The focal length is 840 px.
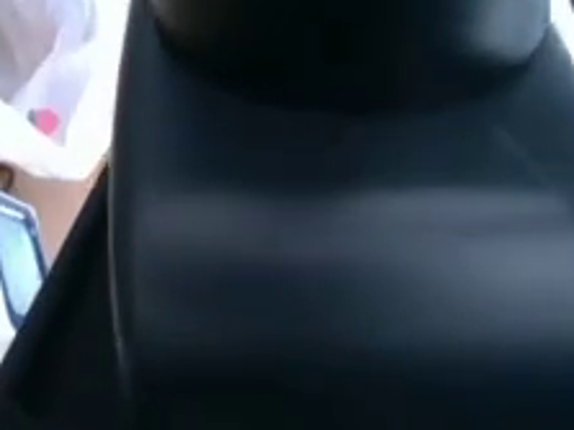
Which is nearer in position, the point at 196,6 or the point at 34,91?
the point at 196,6

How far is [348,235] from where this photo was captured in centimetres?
6.1

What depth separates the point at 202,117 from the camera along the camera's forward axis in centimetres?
6.4

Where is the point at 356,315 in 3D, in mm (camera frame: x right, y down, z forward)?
(5, 7, 61)

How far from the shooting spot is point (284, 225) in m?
0.061

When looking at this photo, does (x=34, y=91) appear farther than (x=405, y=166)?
Yes

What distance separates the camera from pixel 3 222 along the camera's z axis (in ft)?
1.558

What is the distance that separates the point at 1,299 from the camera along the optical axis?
434mm

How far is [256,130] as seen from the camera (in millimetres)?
63

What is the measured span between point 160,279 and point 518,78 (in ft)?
0.104

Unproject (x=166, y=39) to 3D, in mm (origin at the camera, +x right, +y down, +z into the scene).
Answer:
(-10, -14, 67)

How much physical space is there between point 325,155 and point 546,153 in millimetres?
17

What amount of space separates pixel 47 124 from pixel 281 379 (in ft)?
2.133

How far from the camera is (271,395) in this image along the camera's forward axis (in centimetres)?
6.3

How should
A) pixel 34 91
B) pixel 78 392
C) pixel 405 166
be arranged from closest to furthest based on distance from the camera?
pixel 405 166, pixel 78 392, pixel 34 91

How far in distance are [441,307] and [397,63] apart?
1.8 centimetres

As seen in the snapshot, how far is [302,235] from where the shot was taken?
0.061 metres

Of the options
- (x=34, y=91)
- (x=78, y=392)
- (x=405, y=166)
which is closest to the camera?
(x=405, y=166)

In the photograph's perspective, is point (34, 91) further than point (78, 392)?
Yes

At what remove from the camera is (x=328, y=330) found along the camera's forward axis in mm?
61

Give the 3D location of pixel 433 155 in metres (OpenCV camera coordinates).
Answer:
(0.011, -0.004, 0.062)
